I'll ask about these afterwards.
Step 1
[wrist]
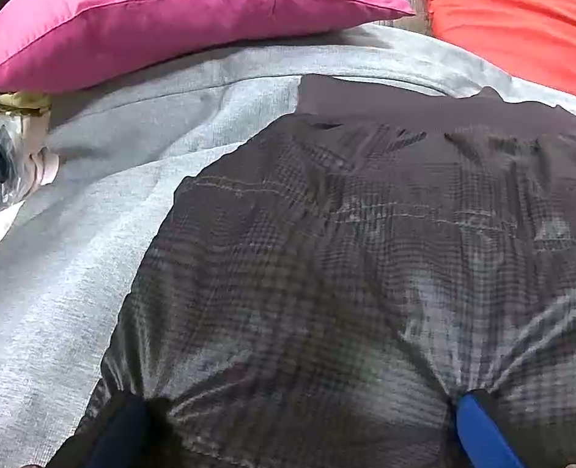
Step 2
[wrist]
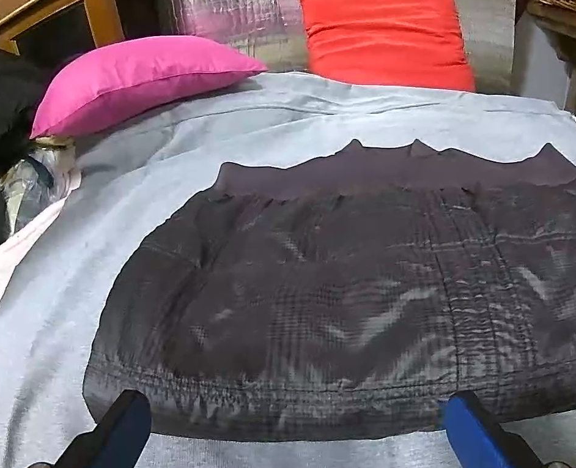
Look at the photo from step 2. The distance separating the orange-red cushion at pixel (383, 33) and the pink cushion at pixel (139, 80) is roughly 54.3 cm.
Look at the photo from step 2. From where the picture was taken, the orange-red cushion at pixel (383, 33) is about 75.2 cm away.
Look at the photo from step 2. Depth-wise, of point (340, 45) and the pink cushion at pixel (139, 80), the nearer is the pink cushion at pixel (139, 80).
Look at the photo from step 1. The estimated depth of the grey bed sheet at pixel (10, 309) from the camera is 18.2 cm.
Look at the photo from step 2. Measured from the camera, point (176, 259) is 28.8 cm away.
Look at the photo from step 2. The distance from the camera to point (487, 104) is 61.6 cm.
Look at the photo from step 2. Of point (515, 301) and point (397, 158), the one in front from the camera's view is point (515, 301).
